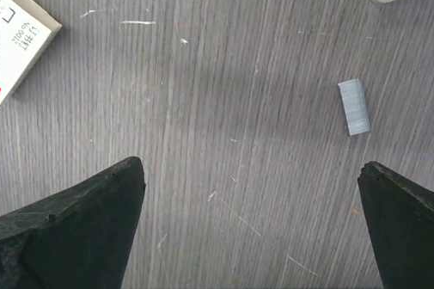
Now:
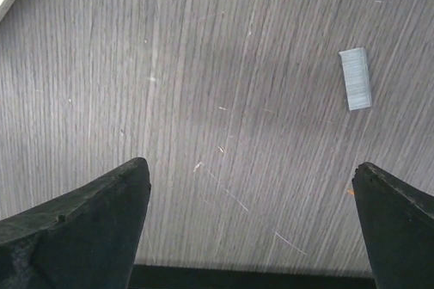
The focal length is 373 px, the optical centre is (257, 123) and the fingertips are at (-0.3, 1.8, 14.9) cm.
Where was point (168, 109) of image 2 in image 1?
[183, 144]
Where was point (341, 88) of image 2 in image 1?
[342, 116]
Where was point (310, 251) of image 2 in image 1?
[321, 272]
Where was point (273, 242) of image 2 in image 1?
[285, 265]
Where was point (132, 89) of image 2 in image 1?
[150, 127]
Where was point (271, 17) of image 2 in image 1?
[275, 56]
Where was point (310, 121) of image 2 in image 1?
[315, 147]
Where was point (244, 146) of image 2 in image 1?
[255, 174]
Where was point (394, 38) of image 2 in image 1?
[385, 68]
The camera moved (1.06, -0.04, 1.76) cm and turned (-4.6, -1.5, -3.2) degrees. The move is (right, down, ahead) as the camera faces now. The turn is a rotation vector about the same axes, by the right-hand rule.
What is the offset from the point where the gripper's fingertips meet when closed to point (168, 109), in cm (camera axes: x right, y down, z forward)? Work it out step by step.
Match in image 1: (183, 144)
Lens distortion: small
Corrected for the turn = (183, 144) rotated by (4.6, 1.5, 3.2) degrees = (193, 110)
Disparity in x = 193 - 168 = 25 px
Pixels from centre = 193 - 257 = -64 px
Depth = (focal length × move right - pixels from centre × move ahead) / disparity = (373 × 1.06 - (-64) × 1.76) / 25 = (395.38 - (-112.64)) / 25 = 508.02 / 25 = 20.3 cm
Right of the camera = (x - centre x) × depth / focal length = (168 - 257) × 20.3 / 373 = -4.8 cm
Down from the camera = (y - centre y) × depth / focal length = (109 - 123) × 20.3 / 373 = -0.8 cm
From the fingertips = (right, down, depth) - fingertips = (-4.8, -0.8, 20.3) - (-0.3, 1.8, 14.9) = (-4.5, -2.6, 5.4) cm
Would closing now pinch that exact spot? no
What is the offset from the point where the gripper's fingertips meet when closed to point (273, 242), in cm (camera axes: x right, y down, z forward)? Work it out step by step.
Match in image 1: (285, 265)
Lens distortion: small
Corrected for the turn = (285, 265) rotated by (4.6, 1.5, 3.2) degrees = (287, 233)
Disparity in x = 287 - 273 = 14 px
Pixels from centre = 287 - 257 = 30 px
Depth = (focal length × move right - pixels from centre × move ahead) / disparity = (373 × 1.06 - 30 × 1.76) / 14 = (395.38 - 52.8) / 14 = 342.58 / 14 = 24.5 cm
Right of the camera = (x - centre x) × depth / focal length = (273 - 257) × 24.5 / 373 = 1.1 cm
Down from the camera = (y - centre y) × depth / focal length = (242 - 123) × 24.5 / 373 = 7.8 cm
From the fingertips = (right, down, depth) - fingertips = (1.1, 7.8, 24.5) - (-0.3, 1.8, 14.9) = (1.4, 6.0, 9.6) cm
Would closing now pinch that exact spot? no
